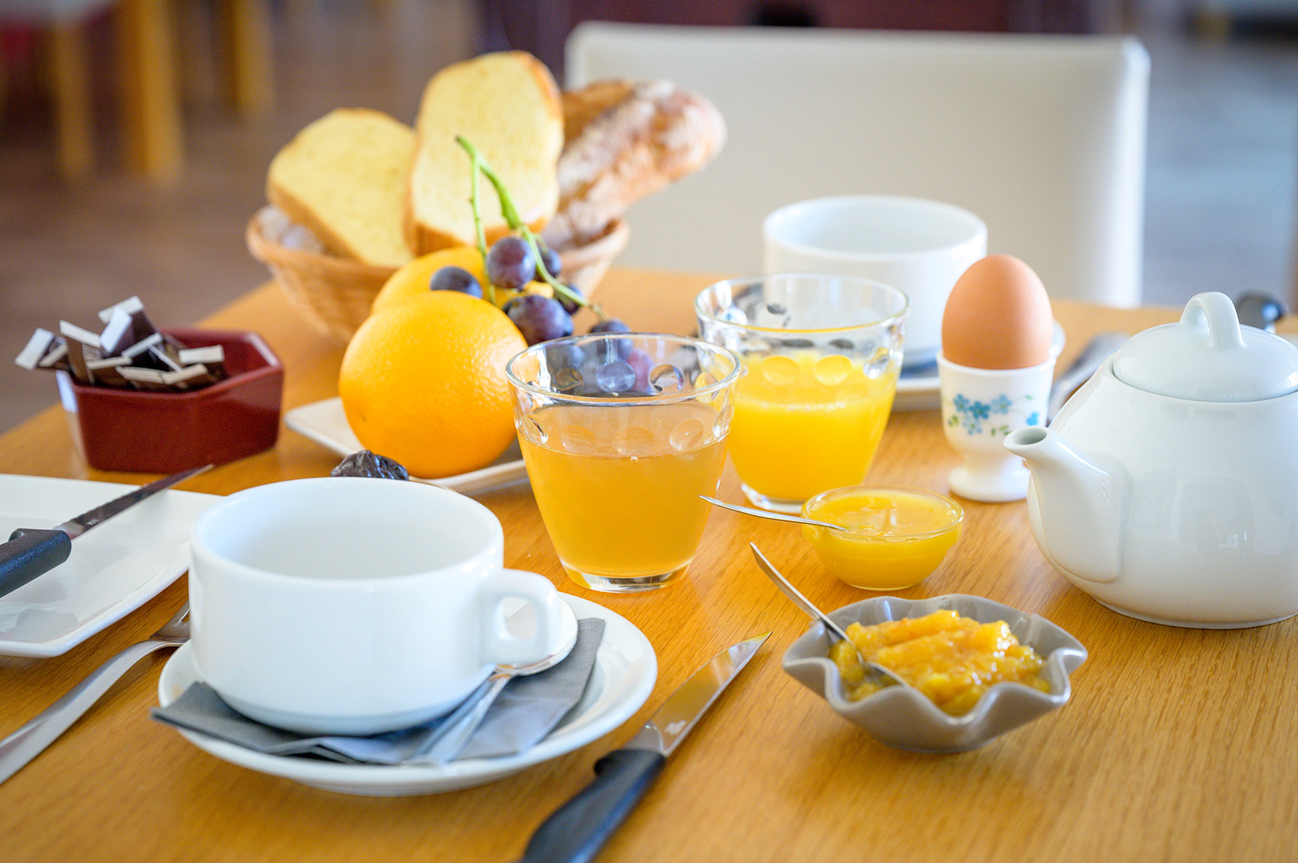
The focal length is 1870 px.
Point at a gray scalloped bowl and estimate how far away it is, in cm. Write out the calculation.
Position in the image: (915, 707)
Edge pixels: (785, 668), (1084, 661)
Size in pixels = sqrt((1084 - 785)^2 + (668 - 661)^2) = 299 px
Actual size: about 9.9 cm
Distance = focal length * actual size / size in pixels = 1870 * 9.9 / 299 = 61.9 cm
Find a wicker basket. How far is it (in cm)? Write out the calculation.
Position in the image: (359, 282)
Edge pixels: (274, 276), (612, 261)
Size in pixels = sqrt((612 - 274)^2 + (276 - 261)^2) = 338 px
Actual size: about 18.5 cm
Distance = focal length * actual size / size in pixels = 1870 * 18.5 / 338 = 102.4 cm
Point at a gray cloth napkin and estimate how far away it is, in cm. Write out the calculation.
Position in the image: (404, 747)
Edge pixels: (159, 719), (579, 700)
Size in pixels = sqrt((579 - 159)^2 + (719 - 700)^2) = 420 px
Actual size: about 13.5 cm
Distance = focal length * actual size / size in pixels = 1870 * 13.5 / 420 = 60.1 cm
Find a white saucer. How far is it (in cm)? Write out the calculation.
Position in the image: (583, 723)
Edge pixels: (186, 738), (649, 692)
Size in pixels = sqrt((649 - 186)^2 + (738 - 692)^2) = 465 px
Actual size: about 15.0 cm
Distance = focal length * actual size / size in pixels = 1870 * 15.0 / 465 = 60.3 cm
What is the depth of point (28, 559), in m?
0.687
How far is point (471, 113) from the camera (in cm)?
120.7
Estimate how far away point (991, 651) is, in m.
0.629
